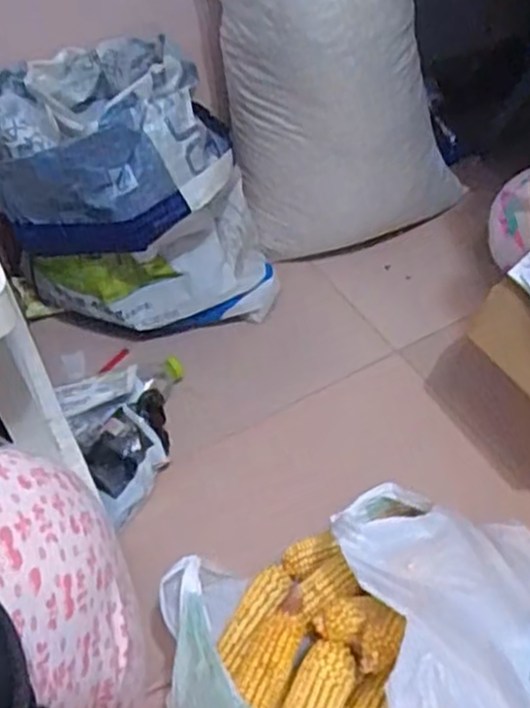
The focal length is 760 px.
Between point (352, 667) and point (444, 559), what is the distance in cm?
13.9

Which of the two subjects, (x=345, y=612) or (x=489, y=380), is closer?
(x=345, y=612)

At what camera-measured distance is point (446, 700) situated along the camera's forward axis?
1.953 feet

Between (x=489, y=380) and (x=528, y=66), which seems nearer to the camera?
(x=489, y=380)

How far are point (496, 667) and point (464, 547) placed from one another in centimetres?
12.0

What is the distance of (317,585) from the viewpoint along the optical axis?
31.68 inches

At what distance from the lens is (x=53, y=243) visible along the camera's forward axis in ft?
3.40

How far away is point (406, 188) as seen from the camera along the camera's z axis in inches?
44.89

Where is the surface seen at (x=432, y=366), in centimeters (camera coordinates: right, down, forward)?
(24.3, 1.7, 108.3)

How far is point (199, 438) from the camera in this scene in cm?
104.4

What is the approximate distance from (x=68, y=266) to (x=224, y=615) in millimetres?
532

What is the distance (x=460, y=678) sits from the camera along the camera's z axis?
23.43 inches

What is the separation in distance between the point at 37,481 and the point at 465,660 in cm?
38.8

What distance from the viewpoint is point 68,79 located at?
1.10 metres

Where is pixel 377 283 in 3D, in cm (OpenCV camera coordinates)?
(18.1, -11.4, 120.1)

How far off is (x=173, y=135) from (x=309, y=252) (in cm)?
36.9

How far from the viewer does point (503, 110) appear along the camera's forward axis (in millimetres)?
1286

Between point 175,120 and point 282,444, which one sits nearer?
point 175,120

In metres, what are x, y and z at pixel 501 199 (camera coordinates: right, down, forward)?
(0.348, -0.228, 1.077)

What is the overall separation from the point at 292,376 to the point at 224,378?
0.326 ft

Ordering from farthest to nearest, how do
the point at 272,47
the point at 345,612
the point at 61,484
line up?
the point at 272,47 → the point at 345,612 → the point at 61,484

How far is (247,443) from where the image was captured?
3.416 ft

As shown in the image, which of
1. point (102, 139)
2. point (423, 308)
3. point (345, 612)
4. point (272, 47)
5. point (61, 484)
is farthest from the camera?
point (423, 308)
